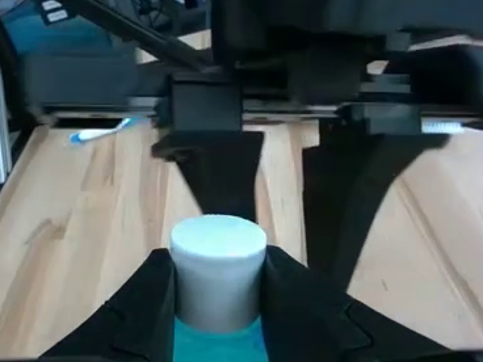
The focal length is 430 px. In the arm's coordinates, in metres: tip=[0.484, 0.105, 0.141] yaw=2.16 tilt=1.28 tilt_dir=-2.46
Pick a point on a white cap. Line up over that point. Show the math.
White cap: pixel (218, 241)
Spot straight below the gripper: (224, 272)
Gap right in the image ≈ 0.002 m
Gap up in the image ≈ -0.005 m, ignoring height (the point only appears above the landing spot because of the viewpoint)
Image right, in the arm's axes = (cos(yaw), sin(yaw)) = (cos(2.16), sin(2.16)) = (-0.556, 0.831)
Image up, in the arm's axes = (-sin(yaw), cos(yaw)) = (-0.831, -0.556)
Move = gap right · image right + gap up · image up = 0.002 · (-0.556, 0.831) + (-0.005) · (-0.831, -0.556) = (0.003, 0.004) m
Goal = tip + move = (0.484, 0.105) + (0.003, 0.004) = (0.487, 0.109) m
Length of the move = √(0.003² + 0.004²) = 0.005 m
Lined up before the move (within 0.02 m)? 0.005 < 0.02, so yes
